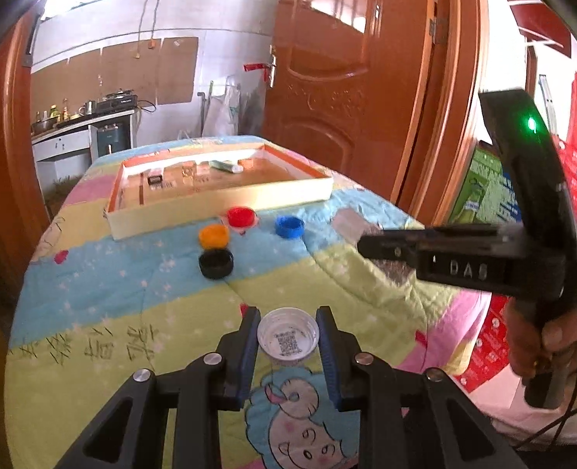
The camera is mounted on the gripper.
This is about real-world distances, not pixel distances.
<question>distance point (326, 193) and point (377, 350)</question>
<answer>Roughly 9.7 inches.</answer>
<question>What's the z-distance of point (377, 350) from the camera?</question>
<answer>The camera is 5.7 inches from point (377, 350).</answer>
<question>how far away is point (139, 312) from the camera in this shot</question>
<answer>5.7 inches, roughly.</answer>
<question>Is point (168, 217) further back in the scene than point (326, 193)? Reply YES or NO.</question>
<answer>NO</answer>
